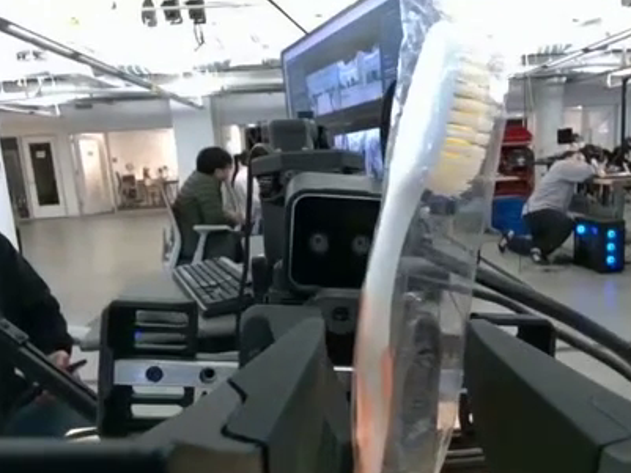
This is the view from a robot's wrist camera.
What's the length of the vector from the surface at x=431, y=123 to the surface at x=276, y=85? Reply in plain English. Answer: It comes to 5.28 m.
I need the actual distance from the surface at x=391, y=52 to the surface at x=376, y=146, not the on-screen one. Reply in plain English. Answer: 0.19 m or so.
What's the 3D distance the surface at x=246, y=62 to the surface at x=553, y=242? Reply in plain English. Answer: Around 3.45 m, point to point.
